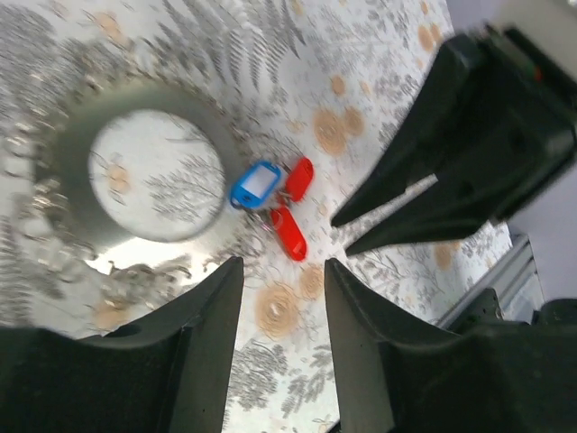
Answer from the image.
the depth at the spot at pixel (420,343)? Somewhere near 2.6 inches.
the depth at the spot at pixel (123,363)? Somewhere near 1.8 inches.
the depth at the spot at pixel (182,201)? Somewhere near 9.0 inches.
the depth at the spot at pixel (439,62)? Somewhere near 6.2 inches.
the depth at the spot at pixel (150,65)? Somewhere near 9.0 inches.
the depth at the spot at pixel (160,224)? Somewhere near 8.6 inches.
